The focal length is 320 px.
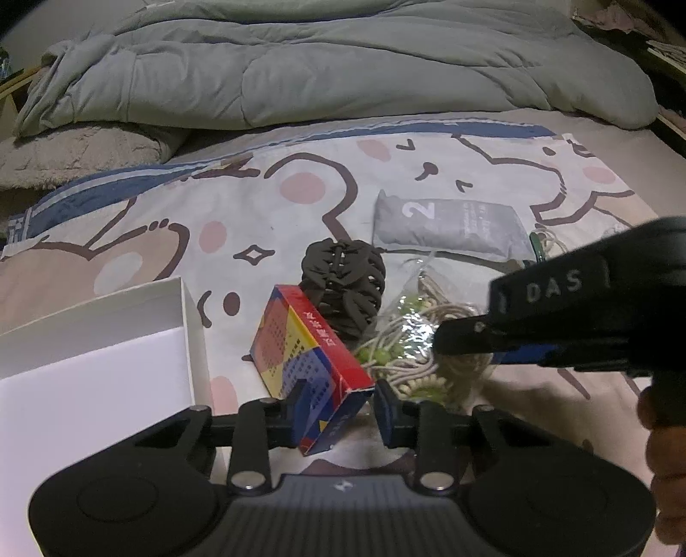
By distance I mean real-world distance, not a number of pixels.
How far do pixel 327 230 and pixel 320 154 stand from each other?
0.11 meters

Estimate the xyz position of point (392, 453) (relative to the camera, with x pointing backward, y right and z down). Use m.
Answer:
(-0.174, 0.029, 0.083)

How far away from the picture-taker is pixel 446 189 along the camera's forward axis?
32.3cm

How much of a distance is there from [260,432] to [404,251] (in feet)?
0.72

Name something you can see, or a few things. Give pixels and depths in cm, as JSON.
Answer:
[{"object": "rumpled grey-green duvet", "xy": [322, 64], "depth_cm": 42.7}, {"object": "open white box", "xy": [86, 343], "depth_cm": 20.6}]

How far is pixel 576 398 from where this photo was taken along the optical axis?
180 millimetres

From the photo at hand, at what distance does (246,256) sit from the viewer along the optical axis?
0.28m

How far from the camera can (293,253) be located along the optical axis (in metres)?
0.28

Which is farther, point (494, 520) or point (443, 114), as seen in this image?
point (443, 114)

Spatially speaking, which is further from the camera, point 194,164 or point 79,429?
point 194,164

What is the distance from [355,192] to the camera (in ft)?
1.02

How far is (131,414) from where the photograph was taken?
0.19m

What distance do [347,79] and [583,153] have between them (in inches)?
16.70

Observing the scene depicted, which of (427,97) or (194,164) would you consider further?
(427,97)

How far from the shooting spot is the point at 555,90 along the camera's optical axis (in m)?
0.51

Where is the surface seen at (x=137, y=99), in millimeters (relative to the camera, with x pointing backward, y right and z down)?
(-327, -311, -323)

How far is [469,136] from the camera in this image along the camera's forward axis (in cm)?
37.2

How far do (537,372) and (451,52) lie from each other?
2.041ft
